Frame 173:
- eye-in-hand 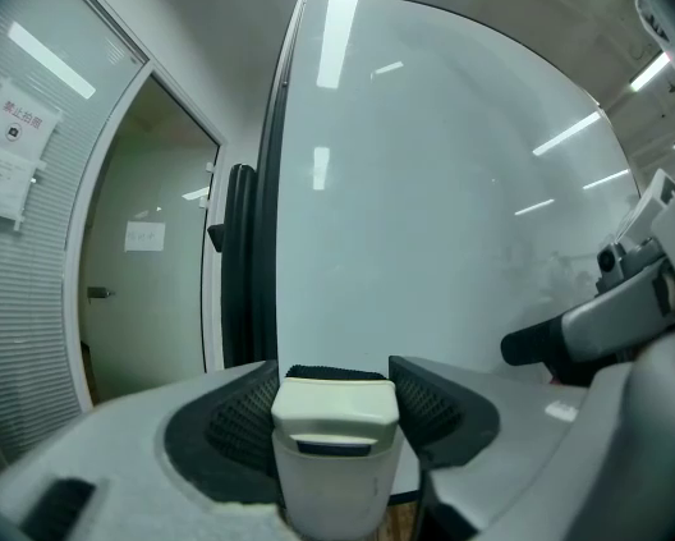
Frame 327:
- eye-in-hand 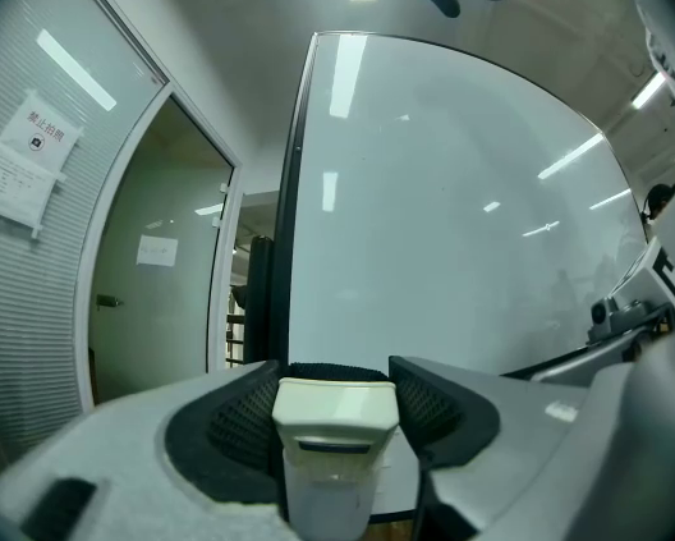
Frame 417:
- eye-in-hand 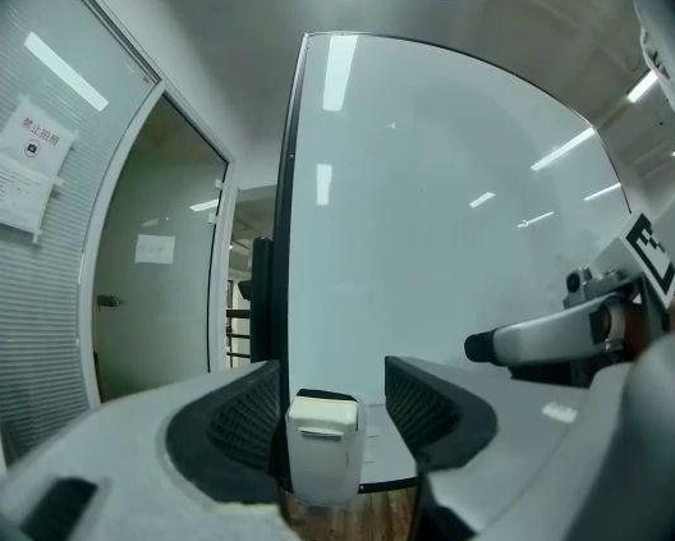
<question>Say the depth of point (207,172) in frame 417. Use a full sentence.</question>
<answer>Point (207,172) in frame 417 has a depth from the camera of 128.3 centimeters.</answer>
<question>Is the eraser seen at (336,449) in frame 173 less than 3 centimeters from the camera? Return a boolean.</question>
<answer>false</answer>
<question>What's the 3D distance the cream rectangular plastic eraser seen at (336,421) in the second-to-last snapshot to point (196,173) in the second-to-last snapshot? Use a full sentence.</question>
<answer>A straight line from the cream rectangular plastic eraser seen at (336,421) in the second-to-last snapshot to point (196,173) in the second-to-last snapshot would be 170.9 centimeters long.</answer>
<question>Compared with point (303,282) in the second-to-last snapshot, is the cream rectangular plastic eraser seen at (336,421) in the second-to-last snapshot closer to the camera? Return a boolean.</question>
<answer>true</answer>
